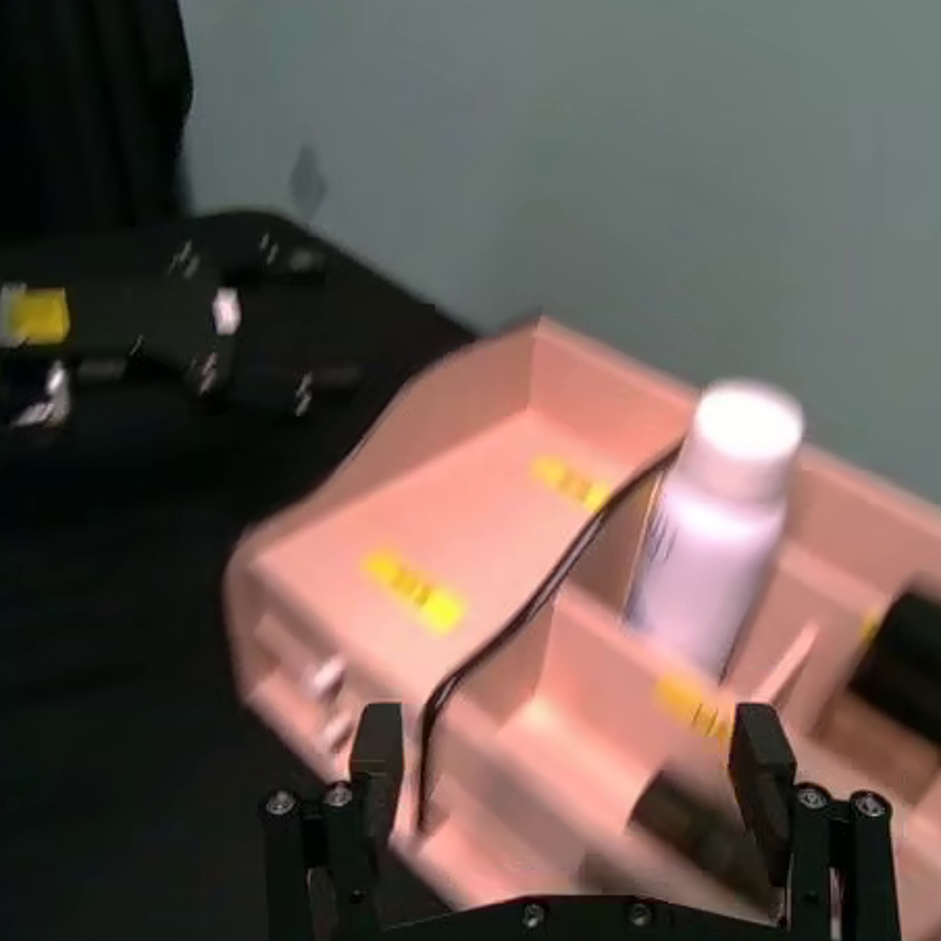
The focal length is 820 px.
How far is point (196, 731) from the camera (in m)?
0.36
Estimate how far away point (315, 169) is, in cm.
80.2
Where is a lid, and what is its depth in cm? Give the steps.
Pixel: (746, 434)
Edges: (692, 424), (792, 457)
Span in pixels = sqrt((792 - 692)**2 + (457 - 424)**2) = 105 px
Physical span ~ 3.2 cm
Depth = focal length * physical span / span in pixels = 820 * 3.2 / 105 = 25.0 cm
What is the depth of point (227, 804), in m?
0.33
